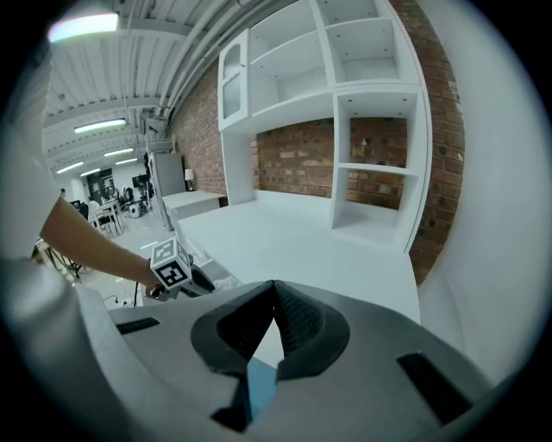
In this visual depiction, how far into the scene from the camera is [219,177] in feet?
4.652

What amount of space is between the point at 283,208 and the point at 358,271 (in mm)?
575

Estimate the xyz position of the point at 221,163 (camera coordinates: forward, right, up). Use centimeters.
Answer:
(132.0, -62.1, 62.5)

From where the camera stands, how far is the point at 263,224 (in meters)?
0.584

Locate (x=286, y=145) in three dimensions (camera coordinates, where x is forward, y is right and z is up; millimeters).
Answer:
(799, 65, 495)

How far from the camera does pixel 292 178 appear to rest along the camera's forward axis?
0.856 meters

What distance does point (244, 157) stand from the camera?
894 mm

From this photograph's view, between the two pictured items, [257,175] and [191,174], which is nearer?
[257,175]

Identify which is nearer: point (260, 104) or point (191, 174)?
point (260, 104)

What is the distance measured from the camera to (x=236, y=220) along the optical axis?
0.634 m

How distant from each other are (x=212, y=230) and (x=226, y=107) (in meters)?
0.731

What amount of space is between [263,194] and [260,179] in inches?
6.79

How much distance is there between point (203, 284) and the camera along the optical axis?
1.109 ft

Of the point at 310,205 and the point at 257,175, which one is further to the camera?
the point at 257,175

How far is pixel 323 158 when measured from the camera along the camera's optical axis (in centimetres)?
69.1

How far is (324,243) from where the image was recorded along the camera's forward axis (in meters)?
0.414

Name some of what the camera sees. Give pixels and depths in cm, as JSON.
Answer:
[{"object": "brick wall", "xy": [369, 130], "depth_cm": 48.9}]

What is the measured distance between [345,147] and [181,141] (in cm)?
280.3
